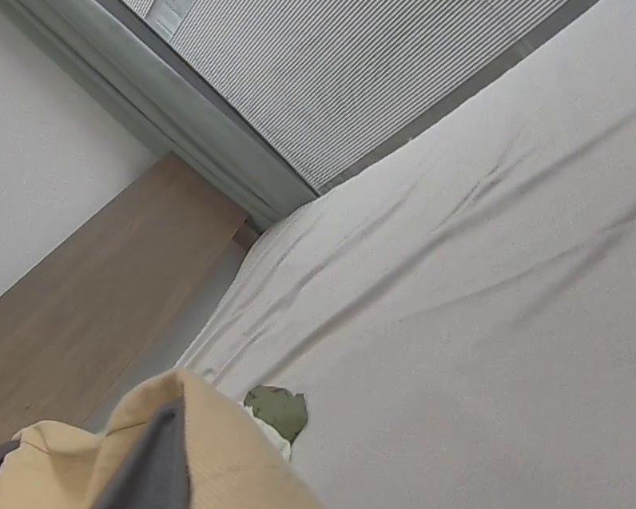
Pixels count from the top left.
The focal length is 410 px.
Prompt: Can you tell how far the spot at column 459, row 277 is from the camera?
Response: In this image, the depth of the spot at column 459, row 277 is roughly 57.2 centimetres.

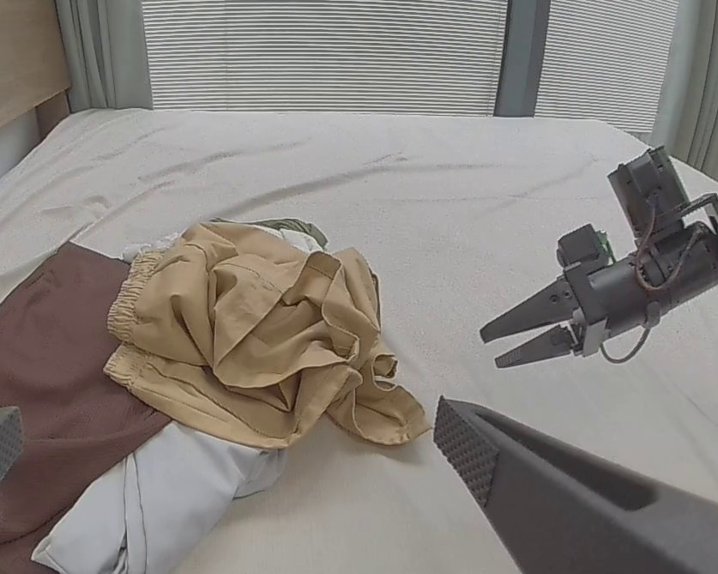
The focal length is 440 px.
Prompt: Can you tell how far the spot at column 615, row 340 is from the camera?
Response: In this image, the depth of the spot at column 615, row 340 is roughly 57.6 centimetres.

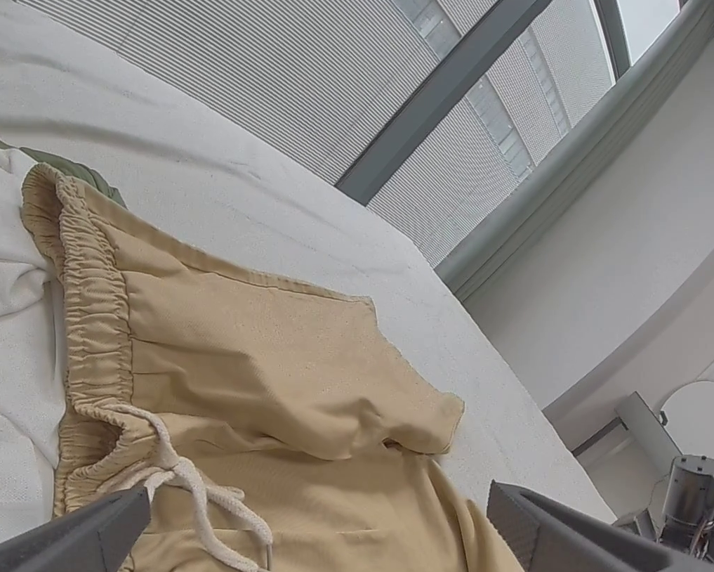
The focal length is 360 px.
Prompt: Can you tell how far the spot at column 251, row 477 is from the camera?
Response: In this image, the depth of the spot at column 251, row 477 is roughly 19.5 centimetres.

